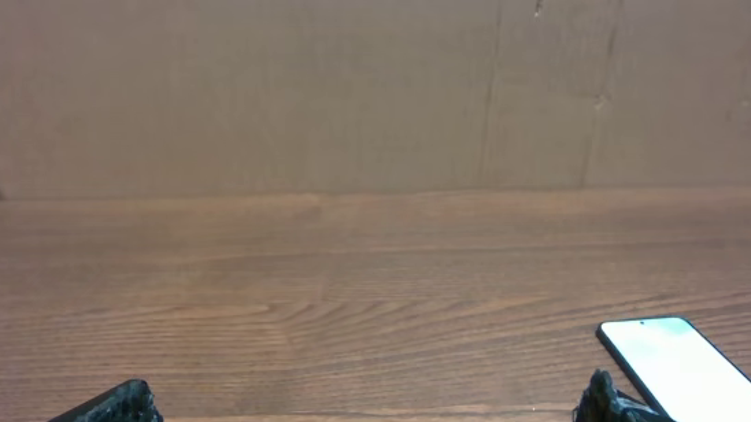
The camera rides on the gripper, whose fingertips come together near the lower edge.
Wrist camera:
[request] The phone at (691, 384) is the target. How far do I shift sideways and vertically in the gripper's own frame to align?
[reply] Right: 220 millimeters, then down: 147 millimeters
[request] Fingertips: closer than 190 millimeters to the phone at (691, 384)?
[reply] No
